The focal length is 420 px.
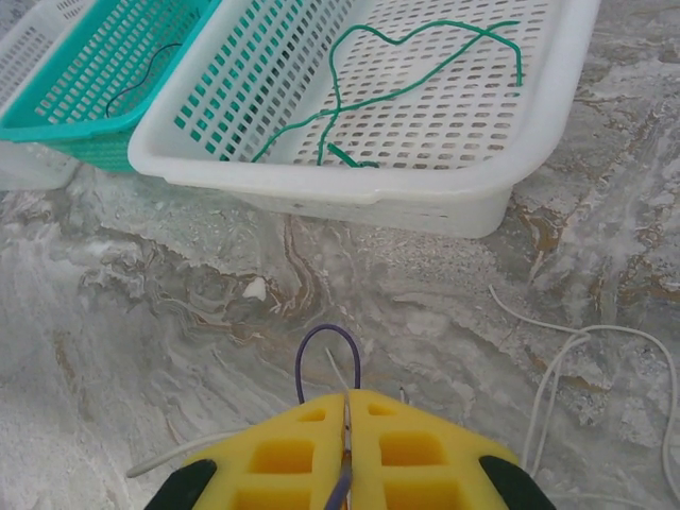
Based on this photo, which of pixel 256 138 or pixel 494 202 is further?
pixel 256 138

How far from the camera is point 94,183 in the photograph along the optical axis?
0.501 m

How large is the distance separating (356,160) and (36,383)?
13.43 inches

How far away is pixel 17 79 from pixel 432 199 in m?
0.768

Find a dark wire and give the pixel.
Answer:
[136, 86]

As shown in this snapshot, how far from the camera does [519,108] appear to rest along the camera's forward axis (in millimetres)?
279

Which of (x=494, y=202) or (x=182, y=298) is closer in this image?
(x=494, y=202)

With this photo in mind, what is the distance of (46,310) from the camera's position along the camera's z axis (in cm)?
41.2

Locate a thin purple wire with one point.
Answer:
(327, 327)

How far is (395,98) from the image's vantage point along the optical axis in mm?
336

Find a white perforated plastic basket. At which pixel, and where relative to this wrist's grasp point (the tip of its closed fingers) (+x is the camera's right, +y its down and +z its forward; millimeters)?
(425, 202), offset (31, -56, 66)

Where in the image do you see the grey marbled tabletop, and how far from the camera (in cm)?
(128, 319), 35.4 cm

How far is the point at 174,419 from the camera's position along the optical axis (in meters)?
0.284

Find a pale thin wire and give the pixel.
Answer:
(574,336)

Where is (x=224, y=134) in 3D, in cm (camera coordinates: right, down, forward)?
(-9.0, -9.4, 31.9)

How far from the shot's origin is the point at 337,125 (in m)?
0.350

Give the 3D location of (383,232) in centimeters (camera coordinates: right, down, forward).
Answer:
(2.9, -1.6, 28.6)

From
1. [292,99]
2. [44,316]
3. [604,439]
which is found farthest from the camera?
[44,316]

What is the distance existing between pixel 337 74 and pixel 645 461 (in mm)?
359

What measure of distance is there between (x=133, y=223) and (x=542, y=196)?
376 mm

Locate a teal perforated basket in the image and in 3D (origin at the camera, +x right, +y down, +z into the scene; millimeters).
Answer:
(64,133), at (-228, -101, 339)

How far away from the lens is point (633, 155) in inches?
9.36

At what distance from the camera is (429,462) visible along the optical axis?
0.071m
